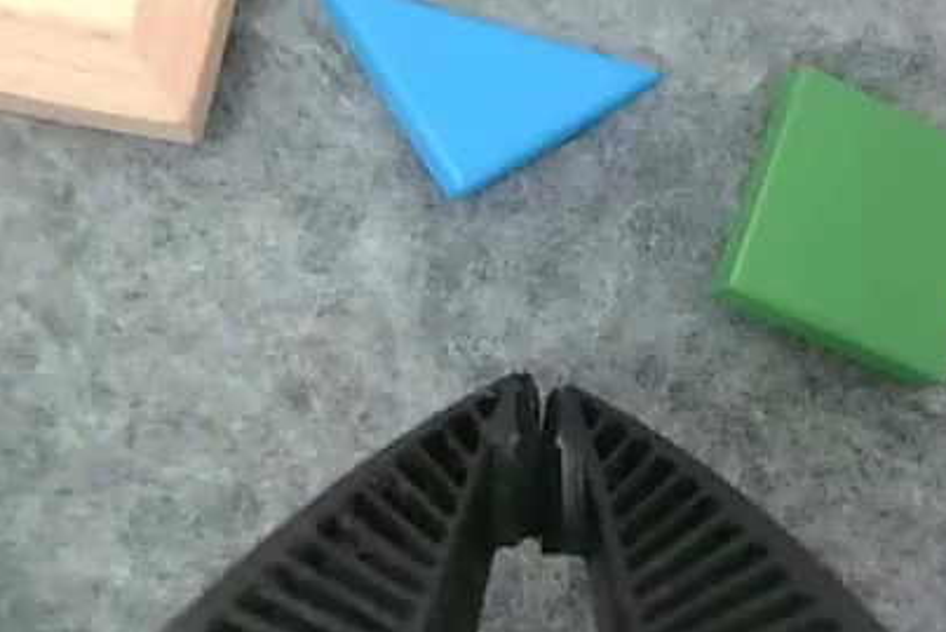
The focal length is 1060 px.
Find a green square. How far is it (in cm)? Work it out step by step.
Location: (857, 247)
Edges: (824, 344), (907, 117)
Apparent size = sqrt((907 - 824)**2 + (344 - 117)**2) = 242 px
True size ~ 3.6 cm
Distance = focal length * true size / apparent size = 1060 * 3.6 / 242 = 15.8 cm
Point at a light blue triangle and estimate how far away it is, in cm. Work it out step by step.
Location: (487, 95)
Edges: (441, 189), (490, 22)
Apparent size = sqrt((490 - 441)**2 + (189 - 22)**2) = 174 px
True size ~ 2.4 cm
Distance = focal length * true size / apparent size = 1060 * 2.4 / 174 = 14.6 cm
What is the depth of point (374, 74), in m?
0.143
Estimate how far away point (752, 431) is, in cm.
15.3
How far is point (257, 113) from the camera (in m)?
0.145
